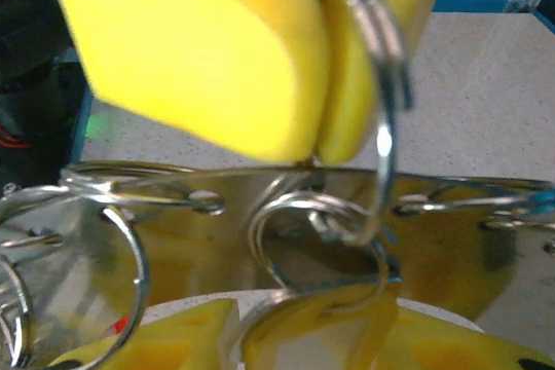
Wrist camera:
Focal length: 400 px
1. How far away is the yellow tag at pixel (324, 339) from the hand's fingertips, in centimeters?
The distance from the fingertips to the yellow tag at pixel (324, 339) is 2.4 cm.
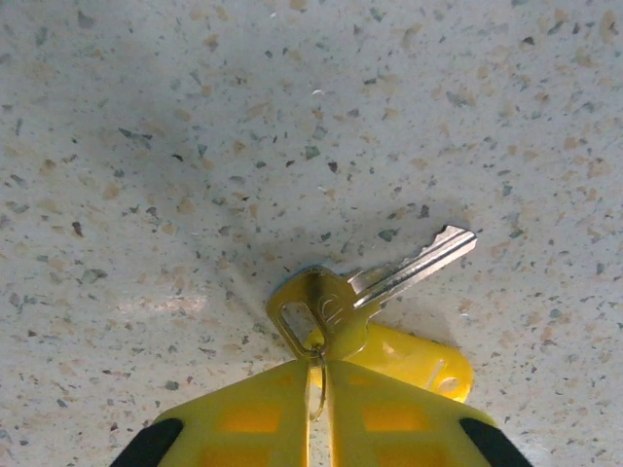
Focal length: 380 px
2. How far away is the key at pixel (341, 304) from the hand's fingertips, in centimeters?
The distance from the fingertips to the key at pixel (341, 304) is 1.9 cm.
